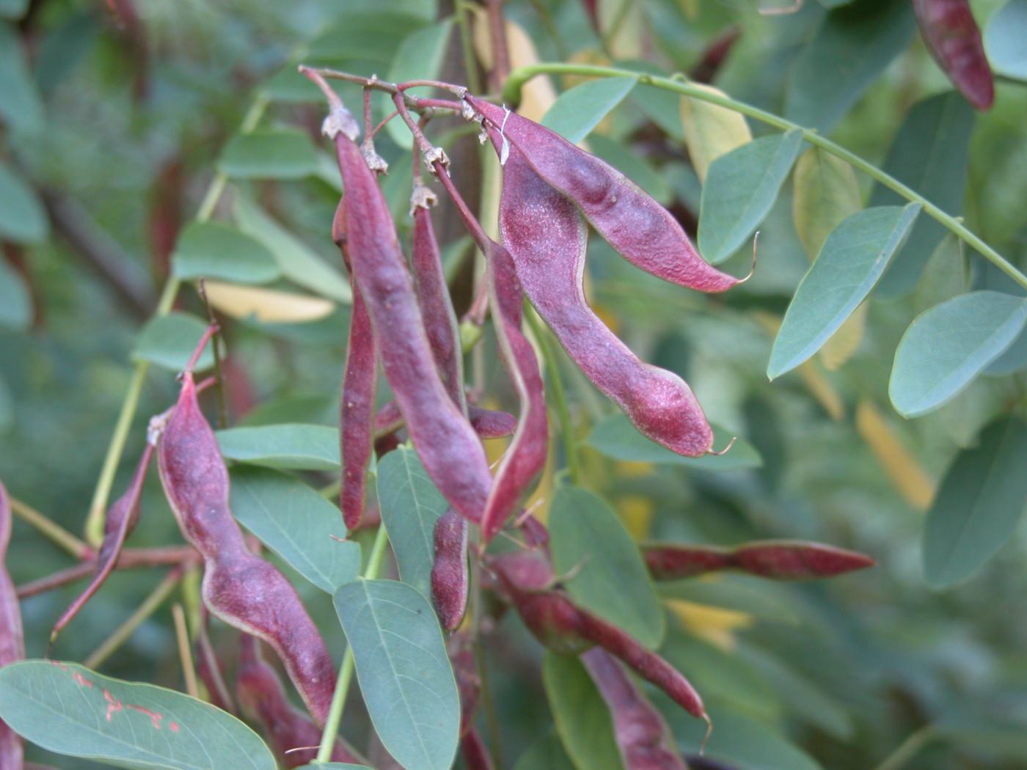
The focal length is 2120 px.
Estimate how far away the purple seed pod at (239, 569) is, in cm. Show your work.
Edge pixels: (188, 361), (319, 727)
Actual span ~ 7.8 cm
Apparent span = sqrt((319 - 188)**2 + (727 - 361)**2) = 389 px
Depth = focal length * actual span / apparent span = 2120 * 7.8 / 389 = 42.5 cm
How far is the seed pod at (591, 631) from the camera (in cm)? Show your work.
Edge pixels: (513, 552), (706, 720)
Actual span ~ 5.7 cm
Apparent span = sqrt((706 - 513)**2 + (720 - 552)**2) = 256 px
Depth = focal length * actual span / apparent span = 2120 * 5.7 / 256 = 47.2 cm
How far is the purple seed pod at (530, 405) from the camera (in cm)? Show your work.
Edge pixels: (495, 241), (491, 537)
Actual span ~ 5.3 cm
Apparent span = sqrt((495 - 491)**2 + (537 - 241)**2) = 296 px
Depth = focal length * actual span / apparent span = 2120 * 5.3 / 296 = 38.0 cm
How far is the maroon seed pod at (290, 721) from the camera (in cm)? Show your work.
Edge pixels: (243, 635), (353, 762)
Actual span ~ 3.7 cm
Apparent span = sqrt((353 - 243)**2 + (762 - 635)**2) = 168 px
Depth = focal length * actual span / apparent span = 2120 * 3.7 / 168 = 46.7 cm
